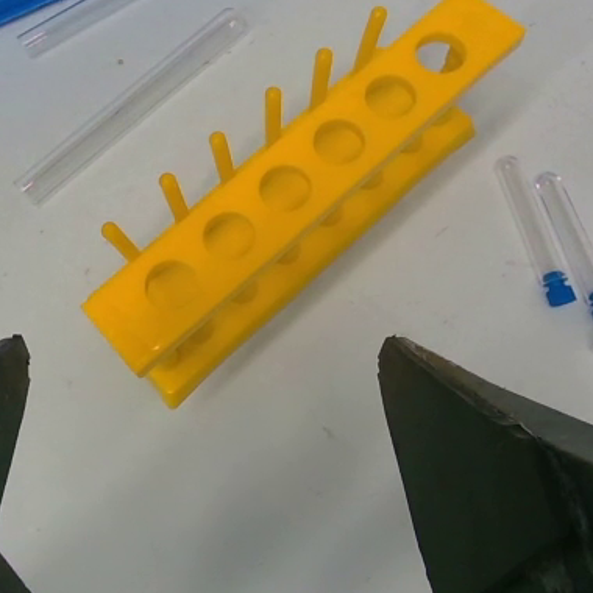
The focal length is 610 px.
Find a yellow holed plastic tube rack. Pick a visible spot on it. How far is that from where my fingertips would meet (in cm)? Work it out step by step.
Where the fingertips would meet: pixel (201, 351), depth ≈ 14.9 cm
Yellow holed plastic tube rack: pixel (191, 294), depth ≈ 25.4 cm
Ahead = object depth − fingertip depth = 25.4 − 14.9 = 10.5 cm
Right of the fingertips ≈ -0.5 cm
Down from the fingertips ≈ -1.2 cm
Distance = √(ahead² + right² + down²) = √(10.5² + (-0.5)² + (-1.2)²) = 10.6 cm
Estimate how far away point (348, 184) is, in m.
0.260
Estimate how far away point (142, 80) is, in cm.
39.5
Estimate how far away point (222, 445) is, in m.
0.319
